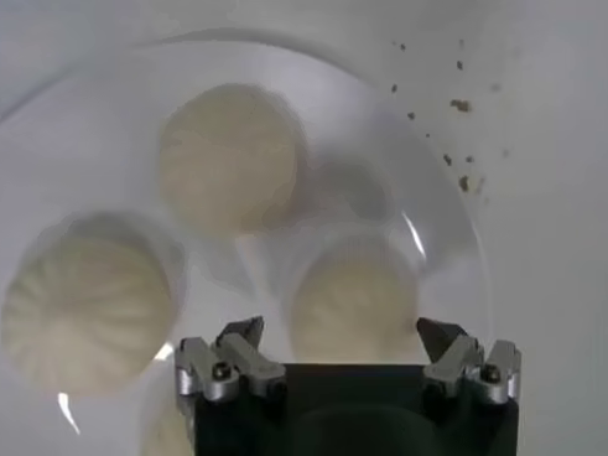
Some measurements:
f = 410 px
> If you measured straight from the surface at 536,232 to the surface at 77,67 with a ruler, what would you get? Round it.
13 in
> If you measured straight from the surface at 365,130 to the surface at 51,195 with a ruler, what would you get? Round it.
7 in
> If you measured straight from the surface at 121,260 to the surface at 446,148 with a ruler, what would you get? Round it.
9 in
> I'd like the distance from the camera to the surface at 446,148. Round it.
11 in
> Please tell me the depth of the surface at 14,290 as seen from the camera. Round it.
9 in
